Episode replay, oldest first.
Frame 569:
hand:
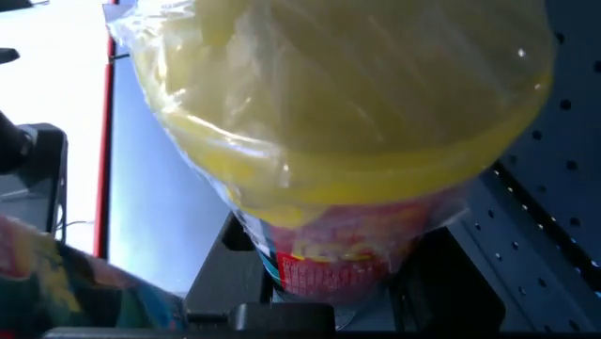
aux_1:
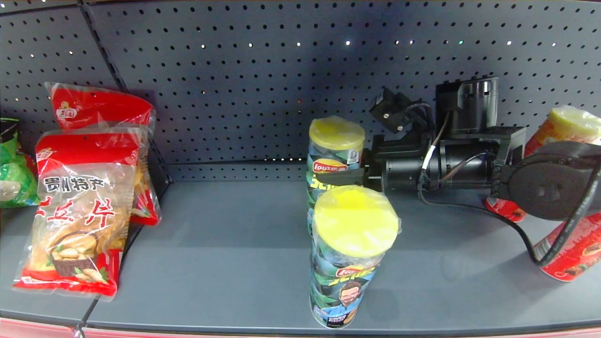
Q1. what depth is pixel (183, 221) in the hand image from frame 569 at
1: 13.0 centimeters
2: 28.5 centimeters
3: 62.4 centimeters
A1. 2

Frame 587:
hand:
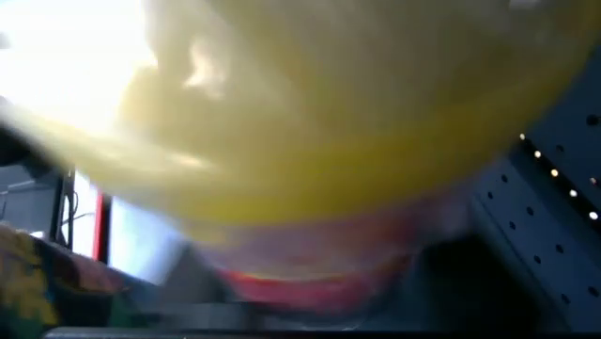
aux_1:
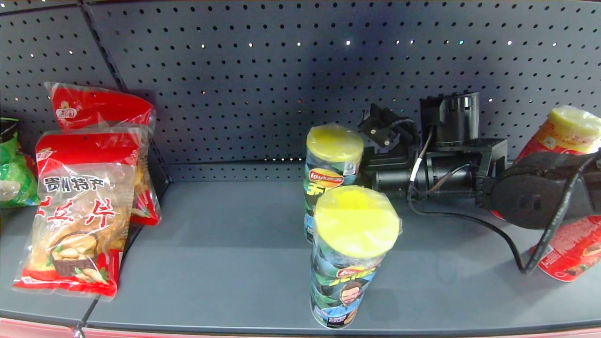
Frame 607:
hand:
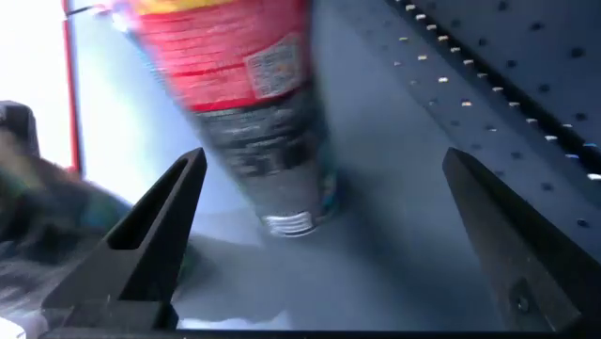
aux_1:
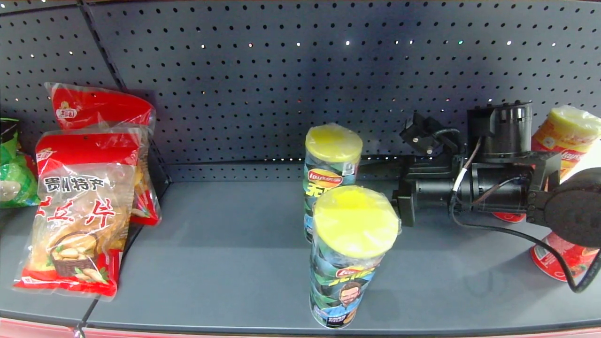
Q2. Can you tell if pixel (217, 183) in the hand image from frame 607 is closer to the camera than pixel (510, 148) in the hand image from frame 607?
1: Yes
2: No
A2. 2

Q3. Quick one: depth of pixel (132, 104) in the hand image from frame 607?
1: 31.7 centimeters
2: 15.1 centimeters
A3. 1

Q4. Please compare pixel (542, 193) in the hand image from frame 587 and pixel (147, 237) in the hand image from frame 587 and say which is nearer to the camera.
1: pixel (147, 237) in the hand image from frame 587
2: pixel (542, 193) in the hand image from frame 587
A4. 2

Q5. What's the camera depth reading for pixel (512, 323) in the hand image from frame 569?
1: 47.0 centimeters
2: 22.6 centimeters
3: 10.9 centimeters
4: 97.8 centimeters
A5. 2

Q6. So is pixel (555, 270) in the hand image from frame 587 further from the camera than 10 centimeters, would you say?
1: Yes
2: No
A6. 1

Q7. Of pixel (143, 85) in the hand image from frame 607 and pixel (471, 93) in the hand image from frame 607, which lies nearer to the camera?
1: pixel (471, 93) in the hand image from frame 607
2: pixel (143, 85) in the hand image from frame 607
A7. 1

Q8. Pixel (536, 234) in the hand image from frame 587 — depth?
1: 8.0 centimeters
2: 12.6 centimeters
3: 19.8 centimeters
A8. 3

